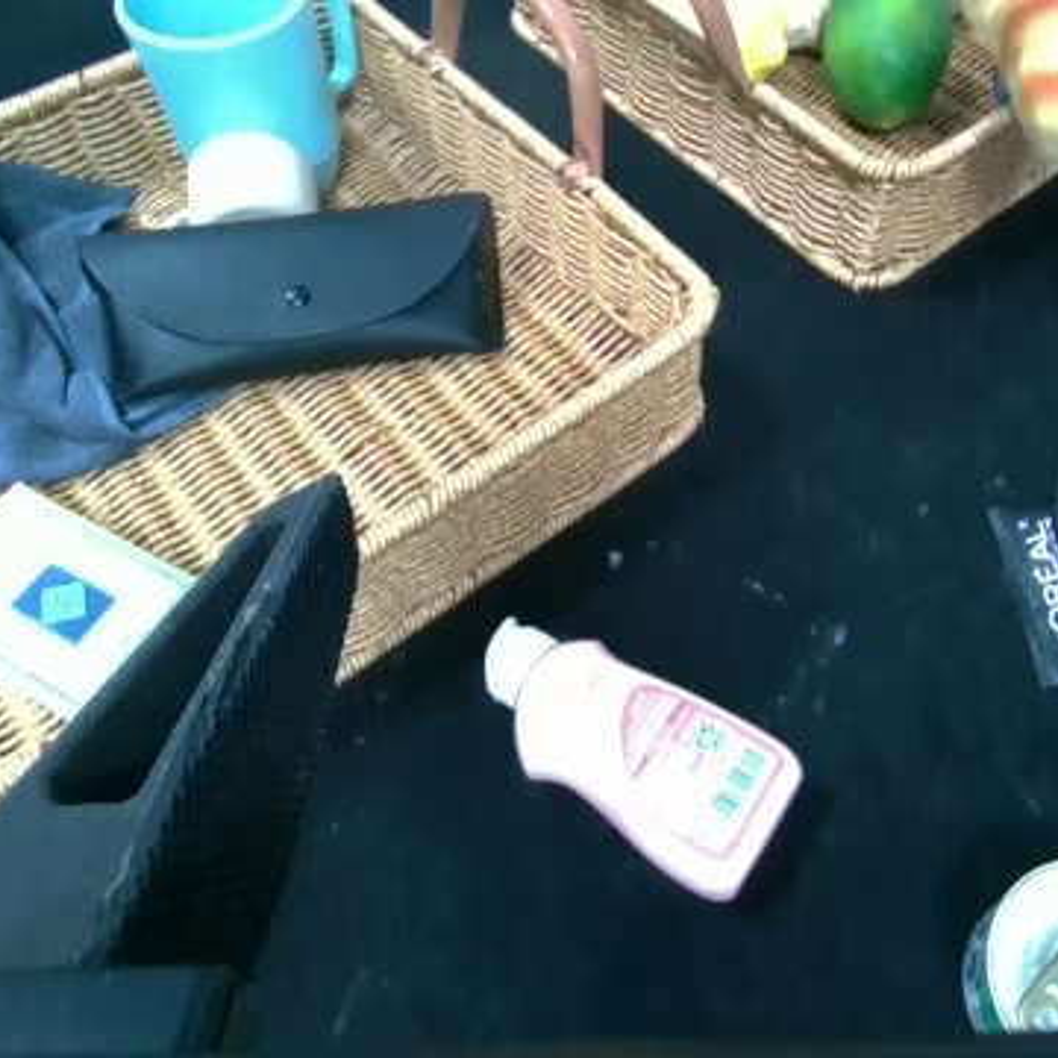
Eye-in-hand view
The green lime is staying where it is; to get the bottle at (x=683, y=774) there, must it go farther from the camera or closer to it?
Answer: farther
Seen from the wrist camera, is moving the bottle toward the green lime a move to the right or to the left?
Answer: right
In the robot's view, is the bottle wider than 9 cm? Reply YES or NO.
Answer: NO
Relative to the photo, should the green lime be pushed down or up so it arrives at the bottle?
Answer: down
